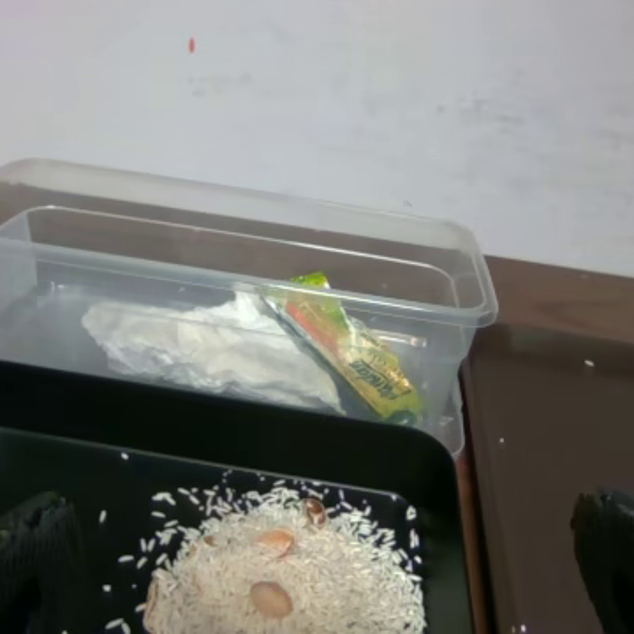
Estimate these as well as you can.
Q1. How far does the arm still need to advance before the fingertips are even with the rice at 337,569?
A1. around 117 mm

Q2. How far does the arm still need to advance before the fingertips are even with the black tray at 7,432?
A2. around 186 mm

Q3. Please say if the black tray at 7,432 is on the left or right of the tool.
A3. left

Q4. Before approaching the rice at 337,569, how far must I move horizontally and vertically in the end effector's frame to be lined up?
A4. right: 7 mm; down: 150 mm

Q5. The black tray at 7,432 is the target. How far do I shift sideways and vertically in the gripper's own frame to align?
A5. left: 176 mm; down: 125 mm

